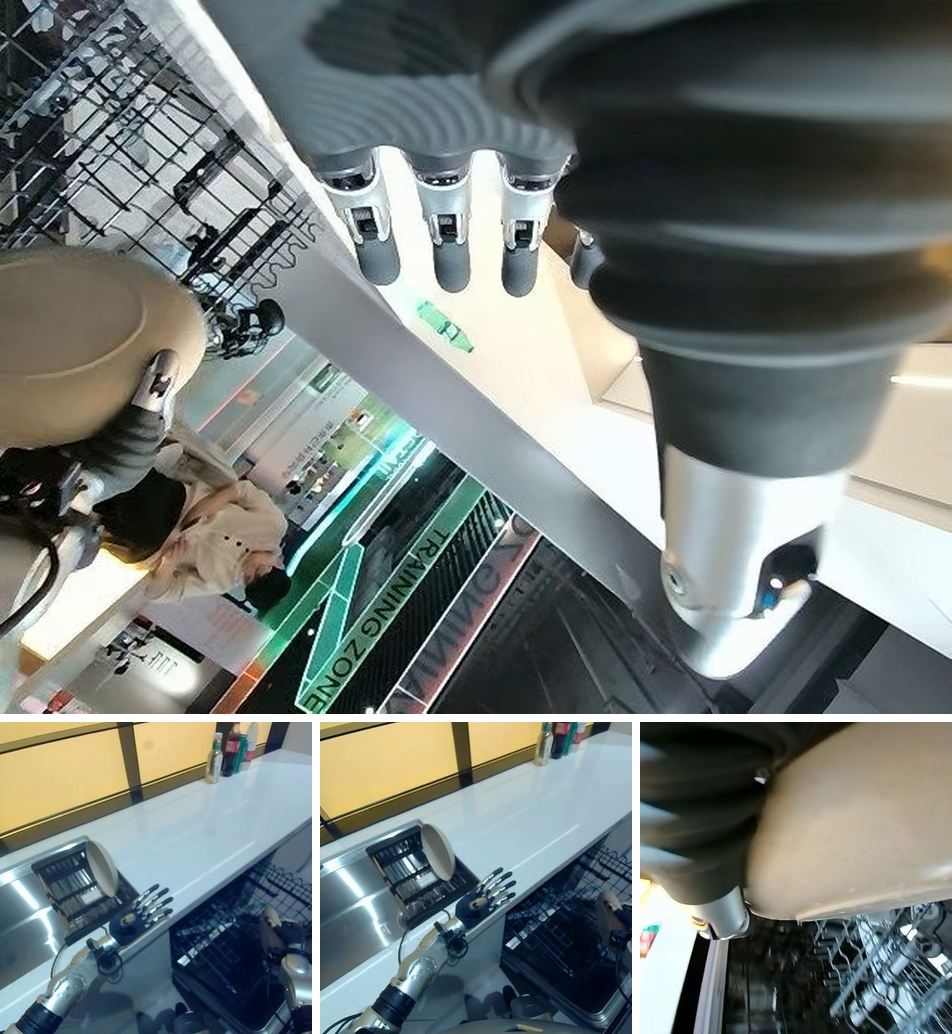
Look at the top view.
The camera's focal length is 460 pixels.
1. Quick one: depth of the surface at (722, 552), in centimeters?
It's about 10.9 centimeters away.
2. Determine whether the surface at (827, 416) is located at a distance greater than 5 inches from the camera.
no
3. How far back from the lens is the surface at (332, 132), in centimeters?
It's roughly 8.8 centimeters from the lens.
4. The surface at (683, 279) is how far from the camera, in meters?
Its depth is about 0.066 meters.
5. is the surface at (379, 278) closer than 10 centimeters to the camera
no
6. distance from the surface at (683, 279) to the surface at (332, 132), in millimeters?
Around 68 millimeters.
